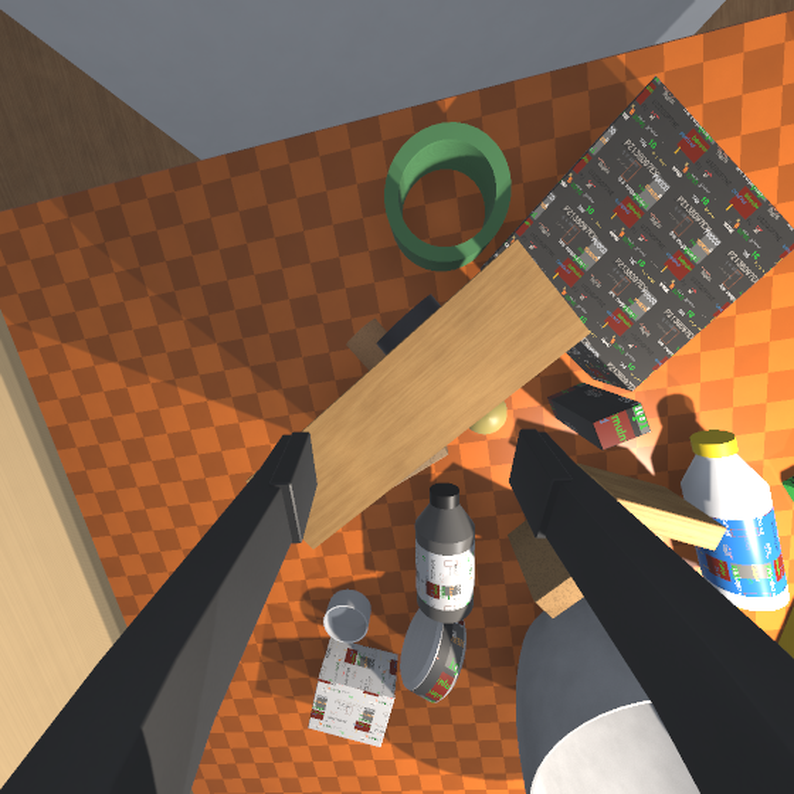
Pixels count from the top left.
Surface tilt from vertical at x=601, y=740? Around 22°.
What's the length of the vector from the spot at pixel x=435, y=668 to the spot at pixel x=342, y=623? Around 13.9cm.
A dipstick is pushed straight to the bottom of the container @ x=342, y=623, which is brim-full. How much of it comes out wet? Around 1.8cm.
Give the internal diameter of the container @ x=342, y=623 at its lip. Around 4.9cm.
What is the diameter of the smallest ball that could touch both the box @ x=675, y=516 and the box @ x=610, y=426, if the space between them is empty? Around 5.5cm.
